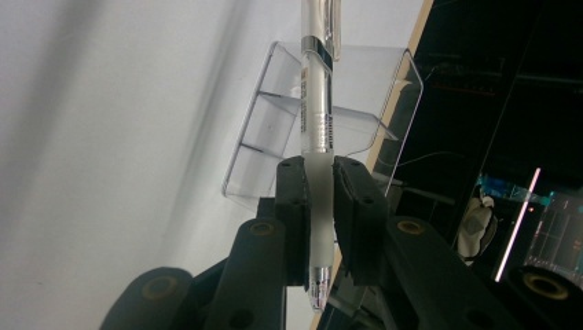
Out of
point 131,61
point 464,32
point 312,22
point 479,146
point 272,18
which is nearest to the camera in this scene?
point 312,22

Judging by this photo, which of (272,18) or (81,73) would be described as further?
(272,18)

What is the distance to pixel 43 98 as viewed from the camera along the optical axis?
0.13 metres

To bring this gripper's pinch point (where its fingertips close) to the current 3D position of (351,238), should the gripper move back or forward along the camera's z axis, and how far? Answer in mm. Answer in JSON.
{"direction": "back", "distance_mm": 36}

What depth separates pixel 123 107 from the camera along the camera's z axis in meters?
0.15

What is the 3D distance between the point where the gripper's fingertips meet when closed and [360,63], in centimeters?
10.1

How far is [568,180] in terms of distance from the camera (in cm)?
150.2

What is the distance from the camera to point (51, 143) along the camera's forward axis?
0.444 ft

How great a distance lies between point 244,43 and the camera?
204 mm

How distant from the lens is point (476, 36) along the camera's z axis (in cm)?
159.3

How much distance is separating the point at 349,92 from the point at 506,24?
1.81m

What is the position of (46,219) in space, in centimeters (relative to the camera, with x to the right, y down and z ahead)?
(-11.7, 2.6, 14.2)

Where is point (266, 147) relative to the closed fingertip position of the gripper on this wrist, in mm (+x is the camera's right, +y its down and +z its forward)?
(-30, -21, 142)

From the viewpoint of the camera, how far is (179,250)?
8.31 inches

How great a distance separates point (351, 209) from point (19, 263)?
0.16 metres

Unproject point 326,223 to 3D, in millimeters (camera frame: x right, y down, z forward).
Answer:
(11, 19, 95)

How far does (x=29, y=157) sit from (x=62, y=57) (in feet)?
0.15

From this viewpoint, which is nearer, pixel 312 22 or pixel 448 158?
pixel 312 22

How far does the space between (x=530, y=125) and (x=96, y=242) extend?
2042mm

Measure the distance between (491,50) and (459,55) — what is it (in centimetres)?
15.0

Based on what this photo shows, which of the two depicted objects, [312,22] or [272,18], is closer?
[312,22]

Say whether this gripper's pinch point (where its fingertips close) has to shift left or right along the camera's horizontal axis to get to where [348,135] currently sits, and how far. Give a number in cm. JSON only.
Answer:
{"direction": "right", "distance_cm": 2.5}

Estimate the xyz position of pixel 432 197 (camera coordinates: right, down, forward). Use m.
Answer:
(0.684, 0.158, 1.441)

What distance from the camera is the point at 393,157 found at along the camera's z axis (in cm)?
21.7

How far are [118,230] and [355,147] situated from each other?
14.4cm

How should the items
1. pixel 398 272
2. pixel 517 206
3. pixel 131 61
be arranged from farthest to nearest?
pixel 517 206, pixel 131 61, pixel 398 272

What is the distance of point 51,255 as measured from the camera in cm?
14.8
